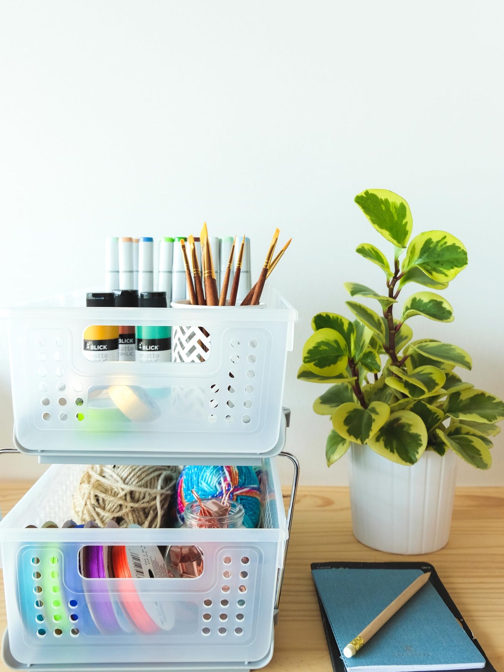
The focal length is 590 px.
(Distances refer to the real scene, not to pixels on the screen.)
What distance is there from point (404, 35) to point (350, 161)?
7.9 inches

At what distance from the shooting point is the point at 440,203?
0.94m

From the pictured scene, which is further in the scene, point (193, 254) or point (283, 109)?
point (283, 109)

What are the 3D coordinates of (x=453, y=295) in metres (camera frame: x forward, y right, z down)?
(0.96, 0.32, -0.06)

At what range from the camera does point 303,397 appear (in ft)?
3.18

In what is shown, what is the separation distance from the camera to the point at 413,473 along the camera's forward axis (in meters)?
0.74

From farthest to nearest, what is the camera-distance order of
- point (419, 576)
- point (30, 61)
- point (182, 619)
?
point (30, 61)
point (419, 576)
point (182, 619)

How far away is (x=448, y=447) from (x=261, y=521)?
0.26 m

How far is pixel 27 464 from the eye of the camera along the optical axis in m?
0.98

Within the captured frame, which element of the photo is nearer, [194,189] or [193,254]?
[193,254]

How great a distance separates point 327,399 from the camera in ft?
2.60

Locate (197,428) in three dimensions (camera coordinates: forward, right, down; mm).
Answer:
(554, -51, 87)

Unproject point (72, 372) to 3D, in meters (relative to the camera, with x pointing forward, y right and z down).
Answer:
(0.54, -0.17, 0.03)

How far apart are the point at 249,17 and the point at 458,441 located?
0.68 meters

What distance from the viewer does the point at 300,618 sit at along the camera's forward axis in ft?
2.08

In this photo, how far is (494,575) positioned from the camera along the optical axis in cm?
72

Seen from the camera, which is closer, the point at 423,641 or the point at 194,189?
the point at 423,641

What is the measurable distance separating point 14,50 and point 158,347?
595 mm

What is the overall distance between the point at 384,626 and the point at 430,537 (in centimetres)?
20

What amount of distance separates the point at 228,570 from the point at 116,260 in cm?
37

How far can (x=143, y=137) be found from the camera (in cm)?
90

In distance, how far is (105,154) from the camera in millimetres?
903

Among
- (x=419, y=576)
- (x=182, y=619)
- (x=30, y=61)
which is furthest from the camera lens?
(x=30, y=61)
